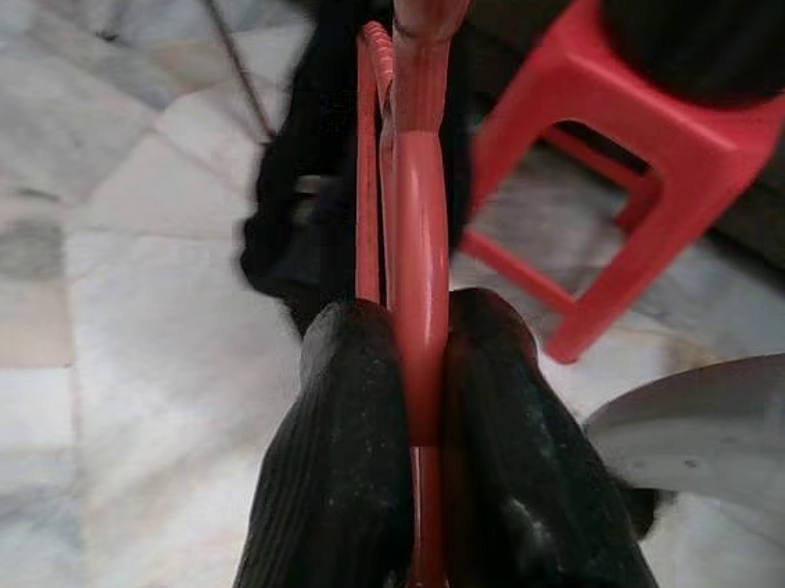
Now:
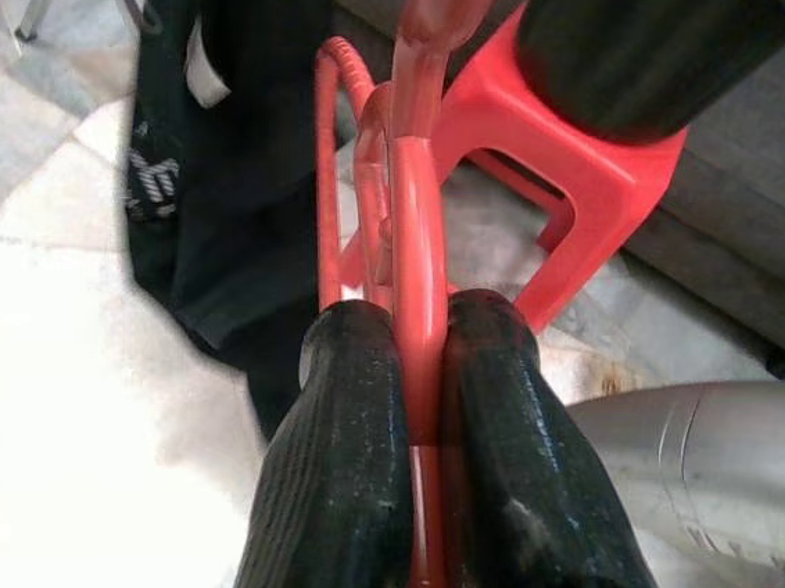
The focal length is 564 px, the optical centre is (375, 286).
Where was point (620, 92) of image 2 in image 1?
[717, 51]
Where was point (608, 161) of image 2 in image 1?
[702, 128]
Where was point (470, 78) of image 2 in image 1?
[550, 47]
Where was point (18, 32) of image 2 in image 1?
[102, 33]
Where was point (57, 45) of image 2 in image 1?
[137, 43]
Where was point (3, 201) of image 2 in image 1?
[93, 193]
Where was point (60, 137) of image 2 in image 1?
[141, 131]
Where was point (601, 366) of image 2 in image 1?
[685, 351]
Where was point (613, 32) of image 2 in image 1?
out of view
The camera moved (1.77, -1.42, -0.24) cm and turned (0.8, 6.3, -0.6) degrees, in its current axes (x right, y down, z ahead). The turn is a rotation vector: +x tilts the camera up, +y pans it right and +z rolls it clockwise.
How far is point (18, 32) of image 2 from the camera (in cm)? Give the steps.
In image 1: (102, 33)
Lens distortion: small
With the camera's turn undone = (102, 33) rotated by (-0.8, -6.3, 0.6) degrees = (26, 24)
Parallax in x = 26 - 18 = 8 px, too small to triangulate
Depth by eye ≈ 97.3 cm
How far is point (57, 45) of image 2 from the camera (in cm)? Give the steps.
In image 1: (137, 43)
Lens distortion: small
With the camera's turn undone = (137, 43) rotated by (-0.8, -6.3, 0.6) degrees = (65, 36)
Parallax in y = 36 - 45 = -9 px, too small to triangulate
Depth by eye ≈ 99.6 cm
